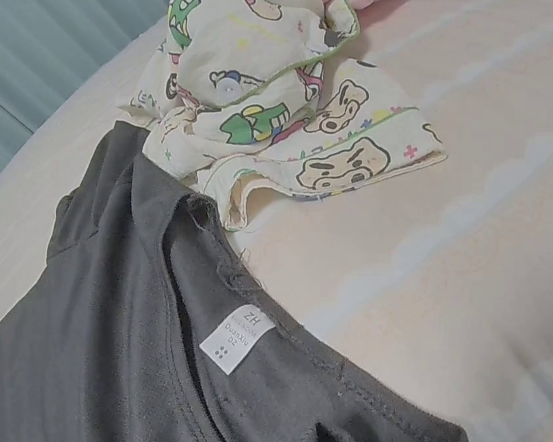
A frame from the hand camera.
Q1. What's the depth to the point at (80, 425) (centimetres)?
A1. It's about 14.3 cm away.

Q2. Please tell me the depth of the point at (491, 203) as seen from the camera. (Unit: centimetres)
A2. 13.8 cm.

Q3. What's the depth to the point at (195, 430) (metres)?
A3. Looks like 0.126 m.

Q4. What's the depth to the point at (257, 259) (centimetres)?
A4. It's roughly 18.1 cm from the lens.

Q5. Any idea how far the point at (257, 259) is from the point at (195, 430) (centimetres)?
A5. About 9.2 cm.

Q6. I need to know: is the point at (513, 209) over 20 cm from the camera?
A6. no

